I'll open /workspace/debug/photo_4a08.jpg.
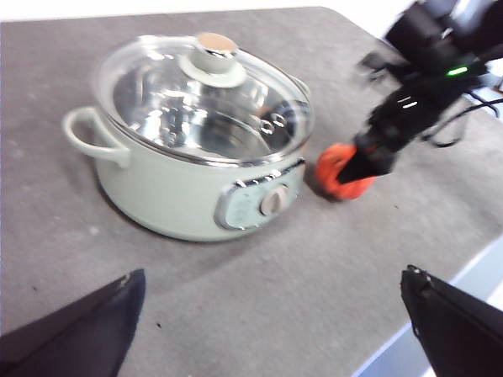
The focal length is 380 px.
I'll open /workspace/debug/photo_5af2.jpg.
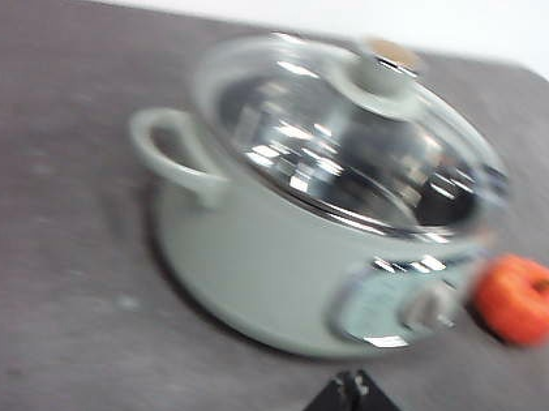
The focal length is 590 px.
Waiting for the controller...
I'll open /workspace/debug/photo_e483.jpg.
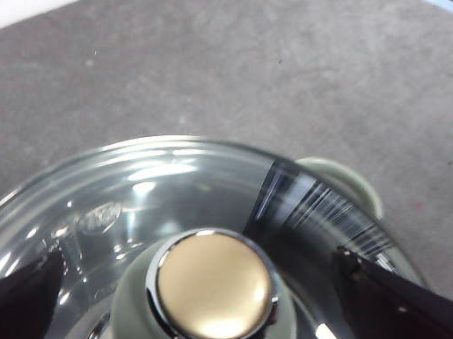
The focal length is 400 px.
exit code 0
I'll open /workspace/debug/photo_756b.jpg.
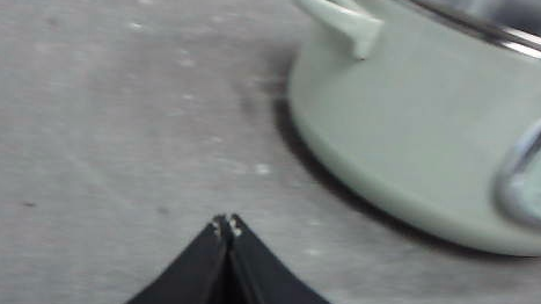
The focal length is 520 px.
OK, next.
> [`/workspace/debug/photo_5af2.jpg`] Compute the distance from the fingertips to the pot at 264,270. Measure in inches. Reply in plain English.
My estimate: 9.3 inches.
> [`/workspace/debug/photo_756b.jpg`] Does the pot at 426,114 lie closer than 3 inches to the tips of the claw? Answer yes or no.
No
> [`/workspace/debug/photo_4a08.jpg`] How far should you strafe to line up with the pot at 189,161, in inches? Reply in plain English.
3.0 inches left to line up with the pot at 189,161.
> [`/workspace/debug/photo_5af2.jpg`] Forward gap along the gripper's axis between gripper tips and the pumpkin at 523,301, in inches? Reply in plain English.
About 13.7 inches.
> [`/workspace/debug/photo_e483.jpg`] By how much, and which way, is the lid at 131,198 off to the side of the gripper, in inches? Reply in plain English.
1.6 inches left, roughly.
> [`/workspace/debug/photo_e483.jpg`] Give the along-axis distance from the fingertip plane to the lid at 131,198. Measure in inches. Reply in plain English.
Approximately 4.3 inches.
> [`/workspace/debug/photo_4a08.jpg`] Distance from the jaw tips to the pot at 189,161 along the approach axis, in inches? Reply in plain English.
About 8.7 inches, forward only.
